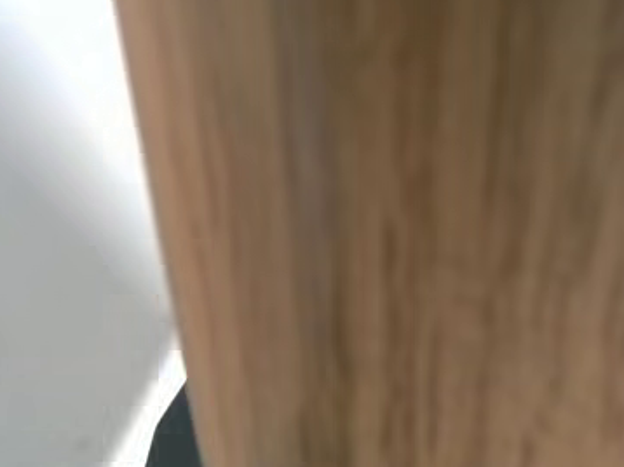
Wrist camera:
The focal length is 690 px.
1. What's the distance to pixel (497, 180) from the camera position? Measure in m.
around 0.040m
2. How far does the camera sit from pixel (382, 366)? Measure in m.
around 0.046m
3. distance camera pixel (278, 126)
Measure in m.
around 0.040m
